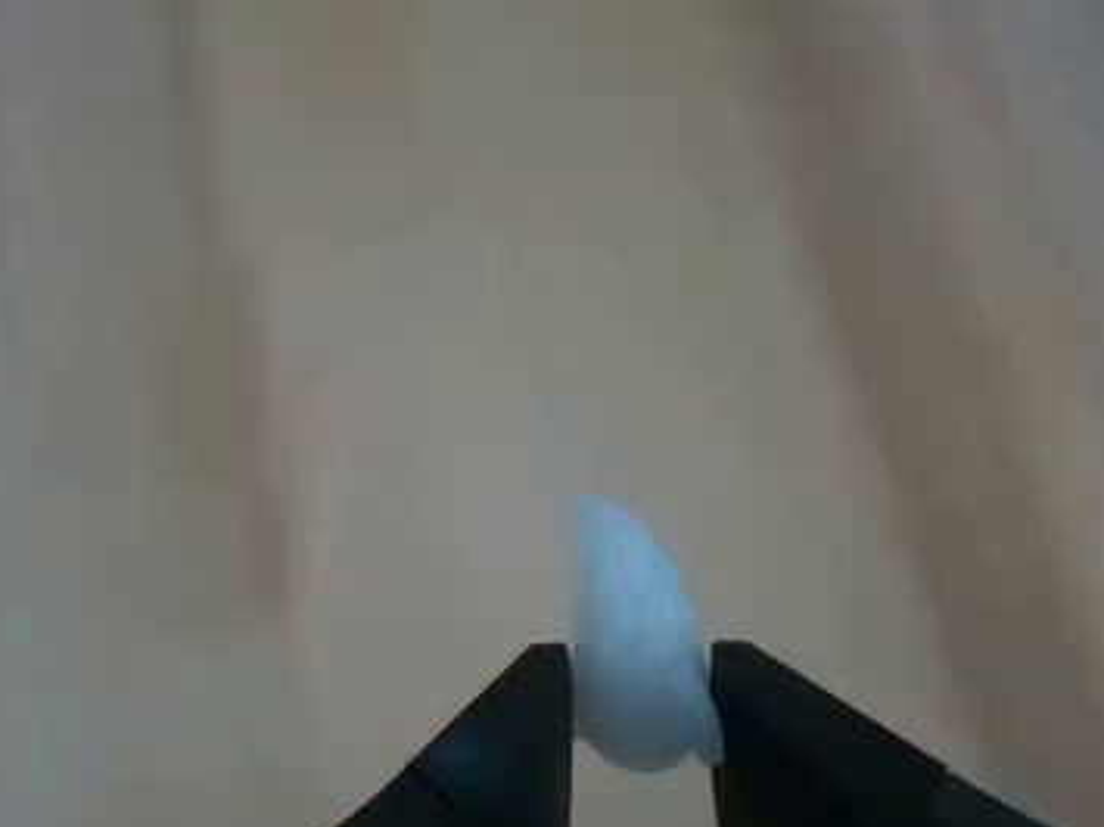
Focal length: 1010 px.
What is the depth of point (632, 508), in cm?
18.7
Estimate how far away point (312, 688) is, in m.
0.176
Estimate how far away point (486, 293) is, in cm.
20.0
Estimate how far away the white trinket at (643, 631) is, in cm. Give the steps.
True size: about 1.5 cm
Endpoints: (569, 640), (699, 625)
Size in pixels = sqrt((699 - 569)^2 + (640 - 625)^2) = 131 px
Depth = focal length * true size / size in pixels = 1010 * 1.5 / 131 = 11.6 cm
